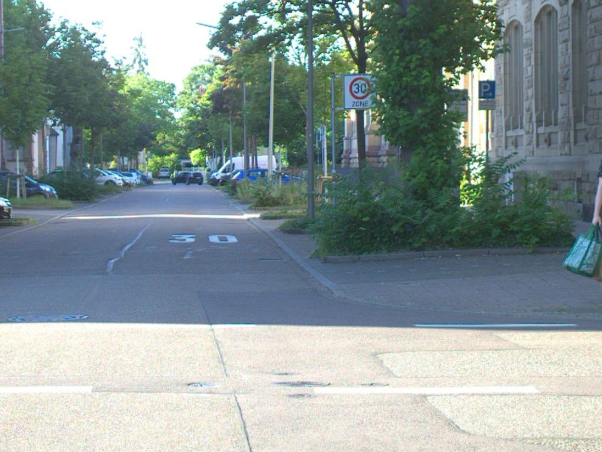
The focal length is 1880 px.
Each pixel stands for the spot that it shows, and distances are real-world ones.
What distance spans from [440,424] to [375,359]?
361cm

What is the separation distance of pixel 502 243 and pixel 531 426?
61.6ft

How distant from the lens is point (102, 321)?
60.0 feet

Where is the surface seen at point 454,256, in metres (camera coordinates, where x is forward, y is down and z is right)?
(29.42, 0.48, 2.40)

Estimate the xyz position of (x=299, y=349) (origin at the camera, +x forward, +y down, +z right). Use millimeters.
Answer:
(15524, 1012, -13)

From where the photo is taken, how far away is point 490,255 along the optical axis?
1156 inches

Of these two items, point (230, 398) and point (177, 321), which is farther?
point (177, 321)

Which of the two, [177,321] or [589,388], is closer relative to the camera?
[589,388]

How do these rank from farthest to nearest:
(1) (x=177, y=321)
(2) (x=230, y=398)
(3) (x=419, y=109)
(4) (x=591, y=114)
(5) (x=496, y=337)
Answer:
(4) (x=591, y=114)
(3) (x=419, y=109)
(1) (x=177, y=321)
(5) (x=496, y=337)
(2) (x=230, y=398)

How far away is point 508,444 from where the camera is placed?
34.6 feet

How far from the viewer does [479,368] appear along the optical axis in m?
14.1

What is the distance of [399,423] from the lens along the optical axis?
36.8 ft

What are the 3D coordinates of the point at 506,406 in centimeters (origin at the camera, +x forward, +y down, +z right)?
(1213, 115, 132)

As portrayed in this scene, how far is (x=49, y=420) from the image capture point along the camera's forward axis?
1124cm

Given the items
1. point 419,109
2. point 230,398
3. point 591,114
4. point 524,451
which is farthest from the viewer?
point 591,114

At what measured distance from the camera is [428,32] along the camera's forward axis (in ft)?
100

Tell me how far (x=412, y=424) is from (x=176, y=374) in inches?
114

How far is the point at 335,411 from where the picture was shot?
38.6 feet

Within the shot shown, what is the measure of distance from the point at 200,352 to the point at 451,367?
7.28ft

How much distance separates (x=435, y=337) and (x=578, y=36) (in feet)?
99.3

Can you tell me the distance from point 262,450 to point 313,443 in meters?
0.33

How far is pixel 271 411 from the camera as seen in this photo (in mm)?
11701

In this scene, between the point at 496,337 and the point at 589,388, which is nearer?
the point at 589,388
